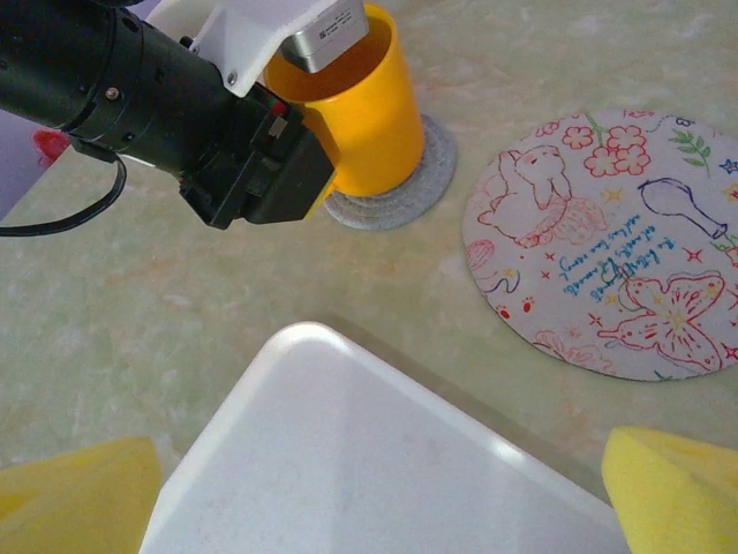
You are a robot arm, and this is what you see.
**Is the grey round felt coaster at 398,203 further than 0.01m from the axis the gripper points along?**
yes

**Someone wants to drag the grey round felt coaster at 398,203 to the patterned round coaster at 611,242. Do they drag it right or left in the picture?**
right

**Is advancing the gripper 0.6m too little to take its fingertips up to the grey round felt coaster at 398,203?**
no

